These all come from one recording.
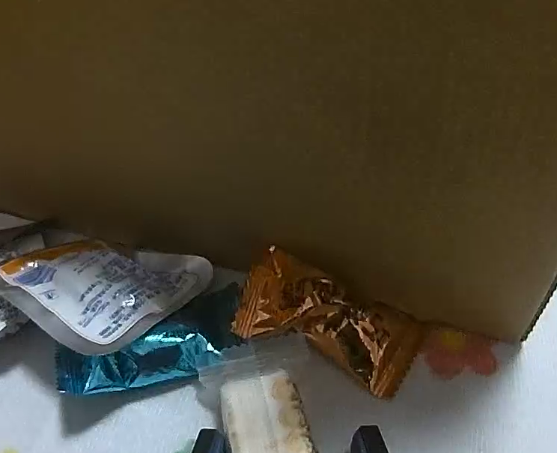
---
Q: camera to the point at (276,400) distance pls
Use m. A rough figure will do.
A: ~0.12 m
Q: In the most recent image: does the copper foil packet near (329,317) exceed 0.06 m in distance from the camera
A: yes
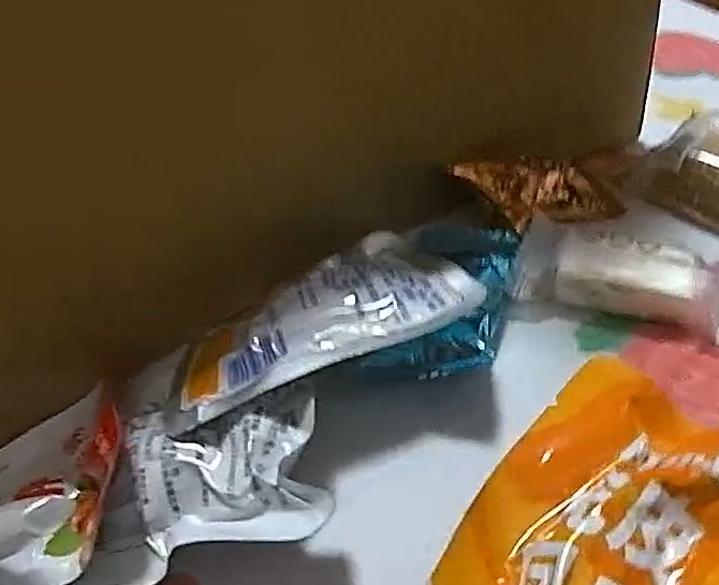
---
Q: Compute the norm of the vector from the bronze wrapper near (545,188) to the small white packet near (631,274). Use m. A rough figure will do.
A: ~0.05 m
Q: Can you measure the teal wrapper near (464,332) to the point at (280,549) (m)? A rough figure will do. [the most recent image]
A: ~0.07 m
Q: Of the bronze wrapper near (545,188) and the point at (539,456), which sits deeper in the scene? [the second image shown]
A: the bronze wrapper near (545,188)
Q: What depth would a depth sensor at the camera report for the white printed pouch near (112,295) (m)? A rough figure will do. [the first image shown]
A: ~0.14 m
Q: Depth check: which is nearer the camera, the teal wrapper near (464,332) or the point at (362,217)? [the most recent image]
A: the teal wrapper near (464,332)
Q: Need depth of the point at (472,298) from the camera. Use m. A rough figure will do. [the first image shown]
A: ~0.14 m
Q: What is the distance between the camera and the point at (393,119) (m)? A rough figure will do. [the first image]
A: ~0.11 m
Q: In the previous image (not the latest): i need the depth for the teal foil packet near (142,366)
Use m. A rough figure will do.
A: ~0.13 m
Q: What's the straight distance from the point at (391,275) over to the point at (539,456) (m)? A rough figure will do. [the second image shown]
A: ~0.07 m
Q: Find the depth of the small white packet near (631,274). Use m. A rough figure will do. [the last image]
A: ~0.17 m
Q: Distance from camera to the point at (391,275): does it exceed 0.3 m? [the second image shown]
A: no
